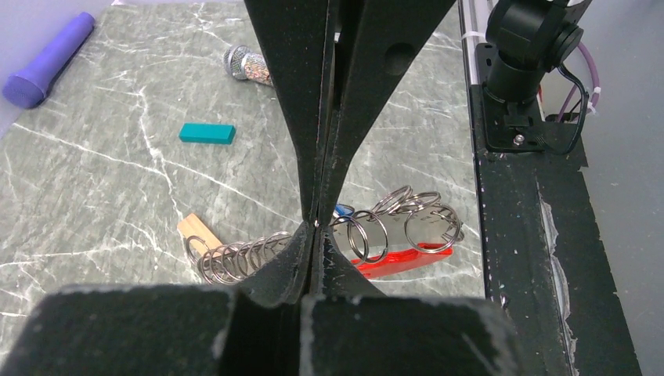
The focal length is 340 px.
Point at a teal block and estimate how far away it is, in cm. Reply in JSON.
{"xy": [206, 133], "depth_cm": 47.1}
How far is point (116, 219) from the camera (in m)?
0.43
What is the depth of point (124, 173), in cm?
46.4
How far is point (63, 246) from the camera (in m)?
0.41
